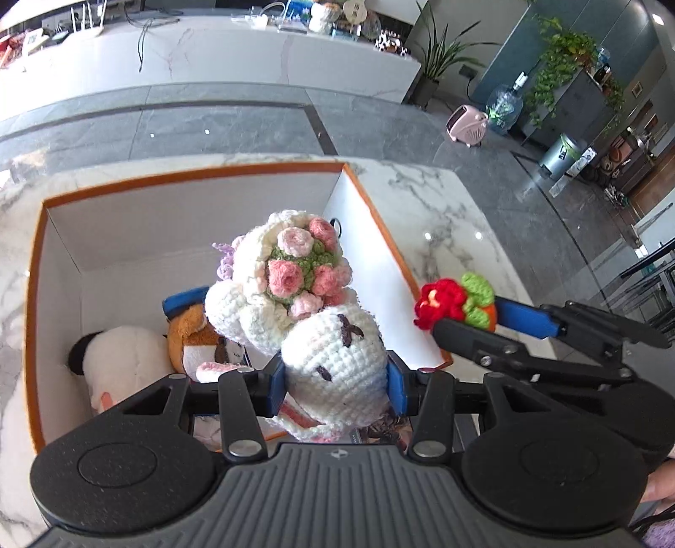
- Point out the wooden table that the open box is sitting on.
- The box is sitting on a white marble-patterned surface, not a wooden one.
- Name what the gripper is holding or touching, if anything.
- a white crocheted doll
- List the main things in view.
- black gripper, open box, plush and crocheted toys, potted plants, water jug, pink case, bin
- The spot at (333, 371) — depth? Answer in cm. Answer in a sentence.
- It's about 11.7 centimetres away.
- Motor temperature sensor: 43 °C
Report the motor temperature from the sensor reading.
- 43 °C
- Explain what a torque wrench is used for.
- A torque wrench is used to tighten a bolt or nut to a specific torque.
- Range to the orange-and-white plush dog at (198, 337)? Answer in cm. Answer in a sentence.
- The orange-and-white plush dog at (198, 337) sits about 20.4 centimetres away.
